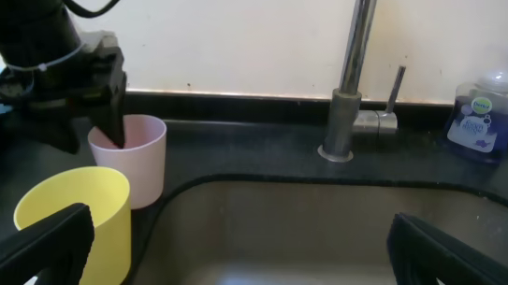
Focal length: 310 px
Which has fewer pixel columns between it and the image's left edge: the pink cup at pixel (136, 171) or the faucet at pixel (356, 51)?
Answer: The pink cup.
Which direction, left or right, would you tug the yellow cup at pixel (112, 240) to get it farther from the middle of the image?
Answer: Left.
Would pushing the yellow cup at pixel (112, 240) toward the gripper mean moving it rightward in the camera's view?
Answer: Yes.
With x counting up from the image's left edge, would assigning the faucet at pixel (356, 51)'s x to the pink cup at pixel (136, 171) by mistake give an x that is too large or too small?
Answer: Too large.
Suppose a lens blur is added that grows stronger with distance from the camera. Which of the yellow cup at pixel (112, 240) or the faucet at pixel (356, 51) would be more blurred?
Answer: The faucet.
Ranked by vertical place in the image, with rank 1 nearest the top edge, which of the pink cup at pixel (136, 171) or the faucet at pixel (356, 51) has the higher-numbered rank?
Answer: The pink cup.
